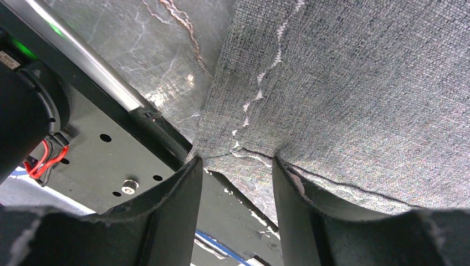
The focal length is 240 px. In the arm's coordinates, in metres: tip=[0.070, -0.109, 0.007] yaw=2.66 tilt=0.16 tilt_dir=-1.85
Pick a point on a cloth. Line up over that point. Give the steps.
Cloth: at (338, 94)
Spot straight below the gripper: (235, 162)
Error right in the picture ~ 0.051 m
Error up in the picture ~ 0.050 m
Picture right, in the arm's axes = (cos(yaw), sin(yaw)) = (cos(2.66), sin(2.66)) = (-0.886, 0.463)
Picture up, in the arm's axes = (-sin(yaw), cos(yaw)) = (-0.463, -0.886)
Move = error right * picture right + error up * picture up = 0.051 * (-0.886, 0.463) + 0.050 * (-0.463, -0.886) = (-0.068, -0.021) m
New position = tip + move = (0.070, -0.109) + (-0.068, -0.021) = (0.002, -0.130) m
Distance to move = sqrt((-0.068)**2 + (-0.021)**2) = 0.071 m
Lined up before moving (within 0.02 m)? 0.071 >= 0.02, so no
